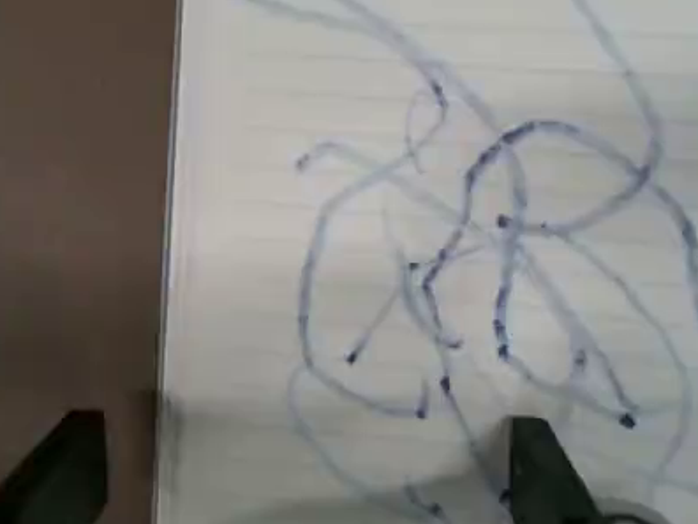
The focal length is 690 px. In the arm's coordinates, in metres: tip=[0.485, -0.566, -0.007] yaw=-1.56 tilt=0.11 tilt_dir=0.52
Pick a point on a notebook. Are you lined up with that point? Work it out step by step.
Notebook: at (538, 104)
Where the gripper would land: (310, 424)
Gap right in the picture ~ 0.048 m
Gap up in the picture ~ 0.070 m
Picture right, in the arm's axes = (cos(yaw), sin(yaw)) = (cos(-1.56), sin(-1.56)) = (0.011, -1.000)
Picture up, in the arm's axes = (-sin(yaw), cos(yaw)) = (1.000, 0.011)
Move = gap right * picture right + gap up * picture up = 0.048 * (0.011, -1.000) + 0.070 * (1.000, 0.011) = (0.071, -0.047) m
Goal = tip + move = (0.485, -0.566) + (0.071, -0.047) = (0.556, -0.613) m
Length of the move = sqrt(0.071**2 + (-0.047)**2) = 0.085 m
Lined up (within 0.02 m)? 0.085 >= 0.02, so no
